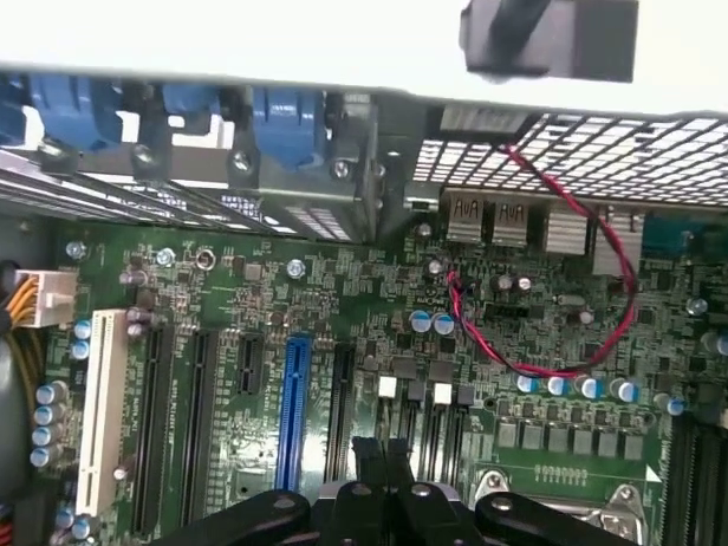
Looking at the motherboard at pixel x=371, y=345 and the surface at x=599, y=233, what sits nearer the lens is the surface at x=599, y=233.
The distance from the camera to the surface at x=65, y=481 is 0.204 m.
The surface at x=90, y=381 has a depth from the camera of 0.192 m.
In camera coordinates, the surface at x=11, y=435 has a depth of 0.197 m.
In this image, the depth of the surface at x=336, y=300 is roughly 0.205 m.
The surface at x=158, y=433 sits 0.204 m from the camera.
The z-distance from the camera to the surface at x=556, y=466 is 0.199 m.
